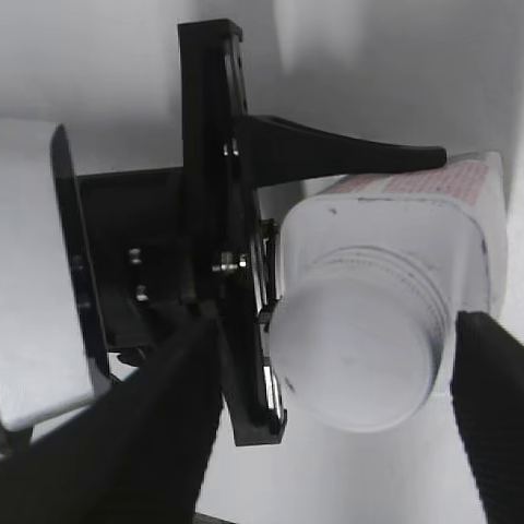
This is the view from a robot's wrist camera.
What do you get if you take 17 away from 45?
28
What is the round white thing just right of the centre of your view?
A bottle cap
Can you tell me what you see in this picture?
A white bottle with a round ridged cap and a printed label sits on a pale surface, with black gripper parts and a white and black mechanical device around it.
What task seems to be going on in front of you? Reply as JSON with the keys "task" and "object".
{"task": "gripping or positioning around an object", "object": "white bottle with a round cap"}
